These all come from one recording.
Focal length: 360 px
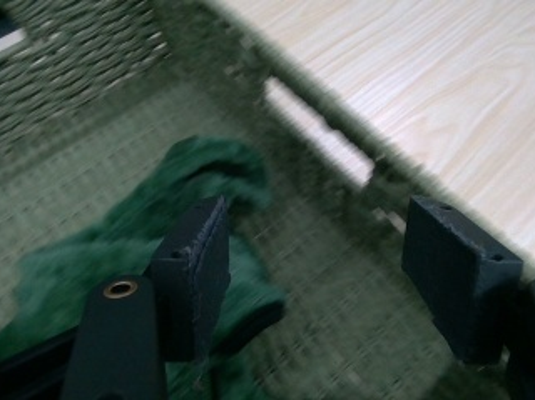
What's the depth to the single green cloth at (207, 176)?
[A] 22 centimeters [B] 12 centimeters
A
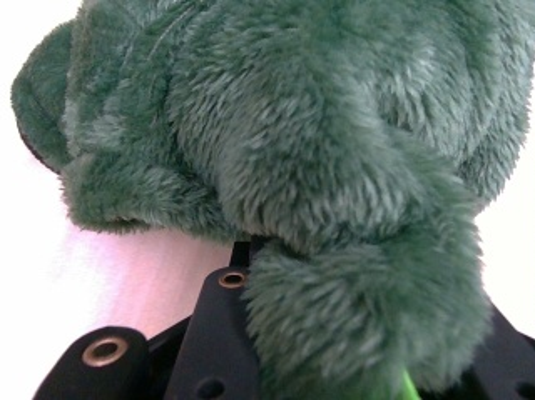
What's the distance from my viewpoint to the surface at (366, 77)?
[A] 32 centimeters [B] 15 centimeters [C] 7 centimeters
C
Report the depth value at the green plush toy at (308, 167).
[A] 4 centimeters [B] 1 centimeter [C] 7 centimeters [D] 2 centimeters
C
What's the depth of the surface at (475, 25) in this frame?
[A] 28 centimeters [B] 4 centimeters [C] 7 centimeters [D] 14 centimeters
C
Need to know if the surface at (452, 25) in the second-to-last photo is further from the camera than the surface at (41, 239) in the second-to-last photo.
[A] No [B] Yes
B
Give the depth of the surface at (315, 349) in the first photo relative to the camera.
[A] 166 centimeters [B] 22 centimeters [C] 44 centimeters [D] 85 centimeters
B
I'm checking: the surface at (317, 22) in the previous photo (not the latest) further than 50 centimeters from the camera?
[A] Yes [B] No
B
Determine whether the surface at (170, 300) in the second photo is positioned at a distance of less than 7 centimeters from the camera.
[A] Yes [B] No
B
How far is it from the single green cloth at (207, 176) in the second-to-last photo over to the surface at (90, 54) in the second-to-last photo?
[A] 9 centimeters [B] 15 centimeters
B
